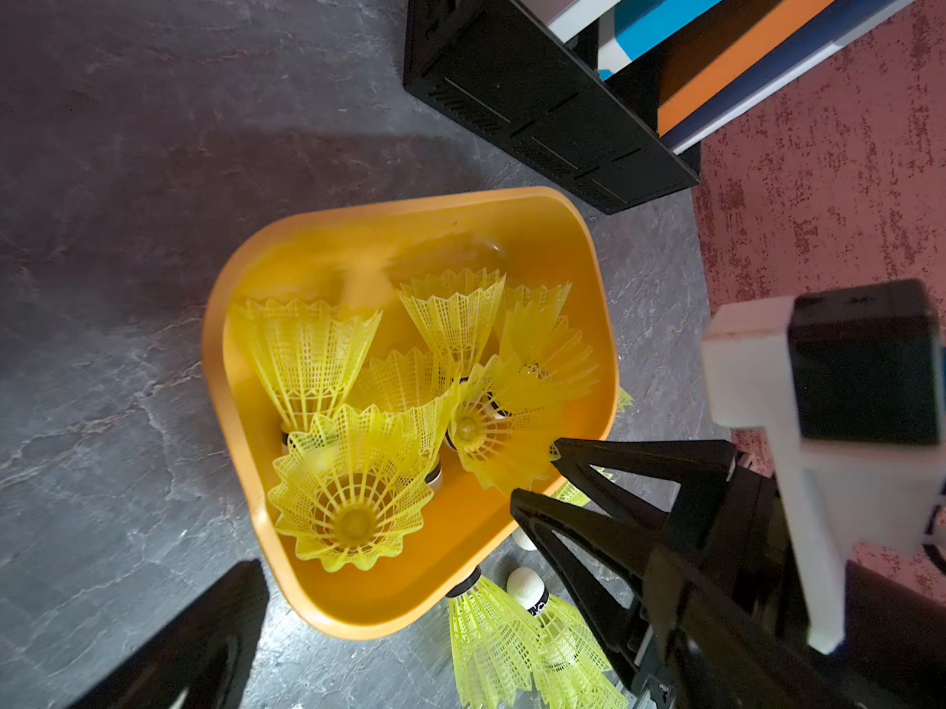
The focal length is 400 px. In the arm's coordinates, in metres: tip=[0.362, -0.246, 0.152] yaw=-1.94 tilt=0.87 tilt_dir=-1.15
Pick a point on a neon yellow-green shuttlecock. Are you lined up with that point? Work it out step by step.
Neon yellow-green shuttlecock: at (306, 343)
Spot straight below the gripper: (308, 497)
Error right in the picture ≈ -0.008 m
Error up in the picture ≈ 0.060 m
Picture right, in the arm's axes = (cos(yaw), sin(yaw)) = (cos(-1.94), sin(-1.94)) = (-0.361, -0.933)
Picture up, in the arm's axes = (-sin(yaw), cos(yaw)) = (0.933, -0.361)
Move = error right * picture right + error up * picture up = -0.008 * (-0.361, -0.933) + 0.060 * (0.933, -0.361) = (0.059, -0.014) m
New position = tip + move = (0.362, -0.246) + (0.059, -0.014) = (0.421, -0.260) m
Length of the move = sqrt(0.059^2 + (-0.014)^2) = 0.061 m
Lined up (within 0.02 m)? 0.061 >= 0.02, so no
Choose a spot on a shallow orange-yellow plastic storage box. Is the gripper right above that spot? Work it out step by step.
Shallow orange-yellow plastic storage box: at (298, 244)
Spot straight below the gripper: (308, 497)
Error right in the picture ≈ -0.014 m
Error up in the picture ≈ 0.097 m
Picture right, in the arm's axes = (cos(yaw), sin(yaw)) = (cos(-1.94), sin(-1.94)) = (-0.361, -0.933)
Picture up, in the arm's axes = (-sin(yaw), cos(yaw)) = (0.933, -0.361)
Move = error right * picture right + error up * picture up = -0.014 * (-0.361, -0.933) + 0.097 * (0.933, -0.361) = (0.096, -0.022) m
New position = tip + move = (0.362, -0.246) + (0.096, -0.022) = (0.458, -0.268) m
Length of the move = sqrt(0.096^2 + (-0.022)^2) = 0.098 m
Lined up (within 0.02 m)? 0.098 >= 0.02, so no
